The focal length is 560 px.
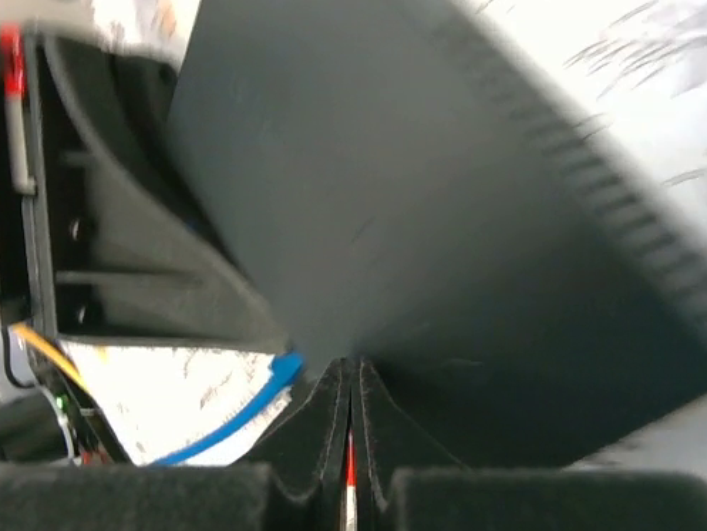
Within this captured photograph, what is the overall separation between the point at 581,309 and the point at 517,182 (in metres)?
0.027

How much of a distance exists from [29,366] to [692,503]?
0.584m

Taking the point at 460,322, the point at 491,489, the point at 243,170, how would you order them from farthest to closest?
the point at 243,170 → the point at 460,322 → the point at 491,489

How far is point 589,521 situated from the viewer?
0.103 feet

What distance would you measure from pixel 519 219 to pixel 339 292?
55mm

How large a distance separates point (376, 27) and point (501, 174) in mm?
43

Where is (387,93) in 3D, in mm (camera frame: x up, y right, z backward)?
(37, 7, -123)

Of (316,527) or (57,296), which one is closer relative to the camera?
(316,527)

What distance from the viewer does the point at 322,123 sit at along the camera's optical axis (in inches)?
5.50

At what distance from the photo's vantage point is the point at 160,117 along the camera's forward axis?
200 mm

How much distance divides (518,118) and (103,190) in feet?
0.450

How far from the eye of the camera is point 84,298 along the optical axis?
191 millimetres

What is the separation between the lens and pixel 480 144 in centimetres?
11.1

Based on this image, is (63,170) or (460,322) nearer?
(460,322)

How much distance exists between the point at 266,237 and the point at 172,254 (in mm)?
39

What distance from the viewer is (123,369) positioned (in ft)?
1.184

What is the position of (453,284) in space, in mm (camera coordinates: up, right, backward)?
(-4, 21, -120)

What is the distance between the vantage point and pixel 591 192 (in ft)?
0.343

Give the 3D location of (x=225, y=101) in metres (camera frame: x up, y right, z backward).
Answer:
(0.048, -0.037, -0.167)

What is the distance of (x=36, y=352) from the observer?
49.1cm

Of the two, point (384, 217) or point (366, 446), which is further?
point (384, 217)

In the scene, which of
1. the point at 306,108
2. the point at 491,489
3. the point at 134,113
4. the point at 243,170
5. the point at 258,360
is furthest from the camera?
the point at 258,360

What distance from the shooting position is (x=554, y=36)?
122 millimetres
